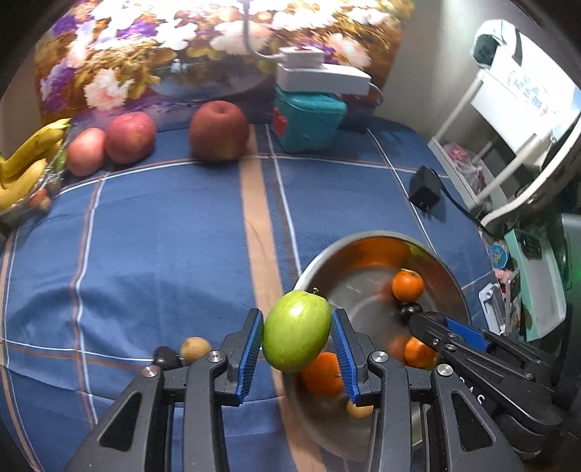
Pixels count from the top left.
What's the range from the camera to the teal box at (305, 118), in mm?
Approximately 236 millimeters
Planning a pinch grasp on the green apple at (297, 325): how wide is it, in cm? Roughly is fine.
Approximately 4 centimeters
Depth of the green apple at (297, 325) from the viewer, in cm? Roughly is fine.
Approximately 11 centimeters
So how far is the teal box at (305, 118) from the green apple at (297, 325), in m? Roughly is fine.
Approximately 0.24 meters
